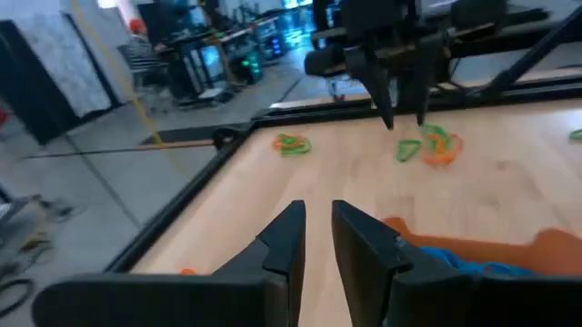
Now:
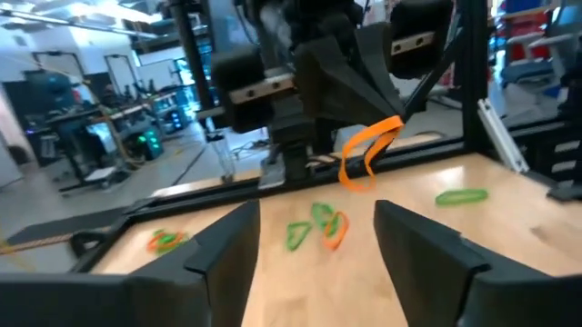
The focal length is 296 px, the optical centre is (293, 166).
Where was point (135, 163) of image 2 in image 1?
[238, 86]
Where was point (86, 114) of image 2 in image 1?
[201, 36]
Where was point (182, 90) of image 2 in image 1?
[283, 15]
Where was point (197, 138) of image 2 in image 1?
[295, 66]
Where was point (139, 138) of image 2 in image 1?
[242, 62]
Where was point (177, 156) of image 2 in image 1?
[276, 82]
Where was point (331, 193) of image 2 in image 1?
[445, 118]
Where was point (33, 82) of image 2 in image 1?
[160, 4]
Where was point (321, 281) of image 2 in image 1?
[430, 186]
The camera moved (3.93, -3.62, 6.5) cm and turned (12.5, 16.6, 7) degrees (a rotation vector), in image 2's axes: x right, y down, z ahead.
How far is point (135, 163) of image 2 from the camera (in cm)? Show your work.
Match in image 1: (238, 86)
Lens distortion: small
With the camera's turn undone = (238, 86) rotated by (-12.5, -16.6, -7) degrees = (138, 161)
Shift in x = 138 - 135 = 3 px, too small to triangulate
Depth ~ 421.4 cm
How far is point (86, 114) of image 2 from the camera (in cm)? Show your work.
Match in image 1: (201, 36)
Lens distortion: small
With the camera's turn undone = (201, 36) rotated by (-12.5, -16.6, -7) degrees = (92, 112)
Shift in x = 92 - 86 = 6 px, too small to triangulate
Depth ~ 375.0 cm
